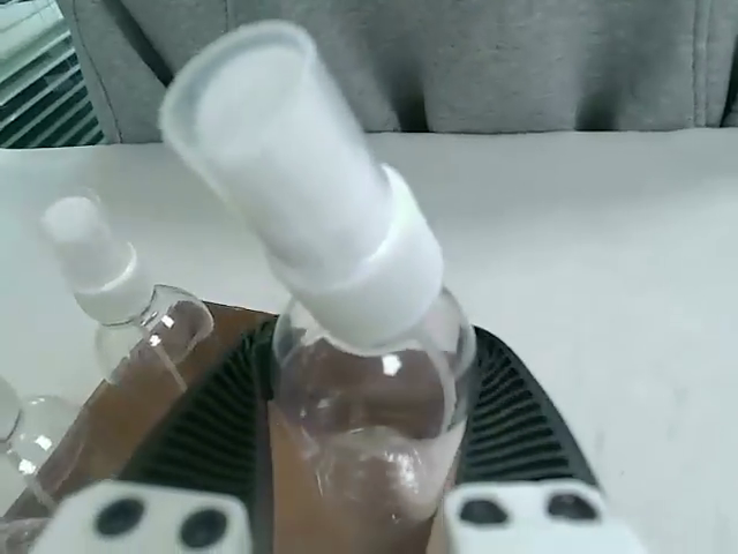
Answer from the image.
[request] How far from the camera would you say point (x=445, y=28) is in centimeters?
[reply] It's roughly 35 cm from the lens.
[request] I need to know if point (x=373, y=392) is closer than 6.7 cm to the camera. Answer yes or no.
[reply] no
[request] Distance of point (x=514, y=100) from the lens in centimeters?
[reply] 38 cm from the camera.
[request] Point (x=513, y=130): how much farther than point (x=623, y=435) in centimeters?
[reply] 17 cm farther.
[request] From the camera, how far is point (x=211, y=534) in centimeters?
[reply] It's roughly 7 cm from the lens.
